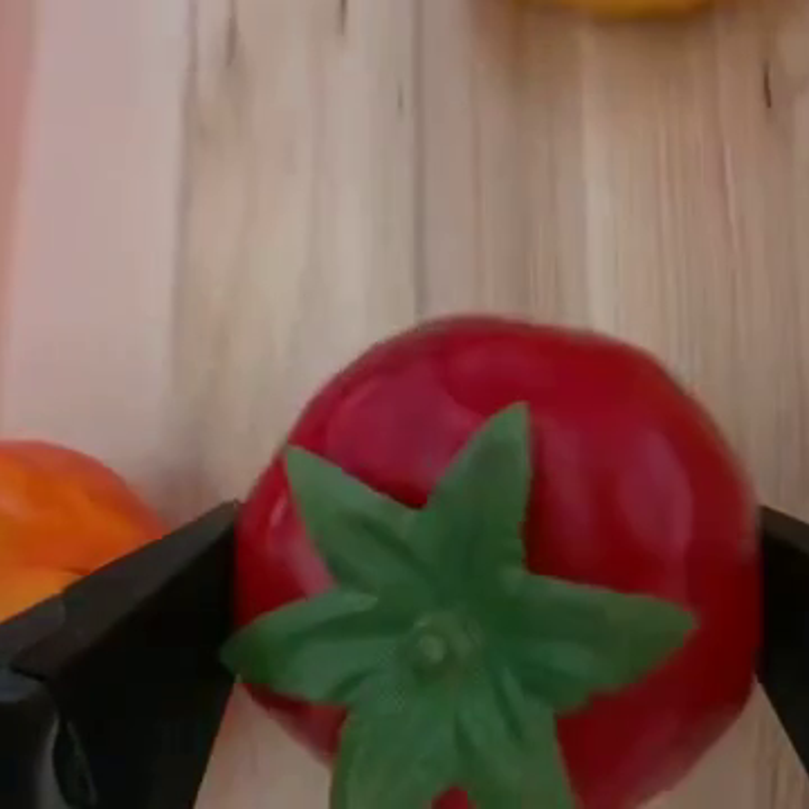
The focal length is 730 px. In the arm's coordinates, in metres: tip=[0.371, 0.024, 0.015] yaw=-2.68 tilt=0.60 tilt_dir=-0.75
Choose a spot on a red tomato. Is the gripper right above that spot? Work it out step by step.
Red tomato: pixel (549, 475)
Where the gripper would land: (488, 538)
Offset right in the picture ≈ 0.012 m
Offset up in the picture ≈ 0.004 m
Picture right, in the arm's axes = (cos(yaw), sin(yaw)) = (cos(-2.68), sin(-2.68)) = (-0.895, -0.445)
Picture up, in the arm's axes = (-sin(yaw), cos(yaw)) = (0.445, -0.895)
Move = offset right × picture right + offset up × picture up = 0.012 × (-0.895, -0.445) + 0.004 × (0.445, -0.895) = (-0.009, -0.009) m
Target = tip + move = (0.371, 0.024) + (-0.009, -0.009) = (0.362, 0.015) m
Length of the move = √((-0.009)² + (-0.009)²) = 0.013 m
Lined up (within 0.02 m)? 0.013 < 0.02, so yes
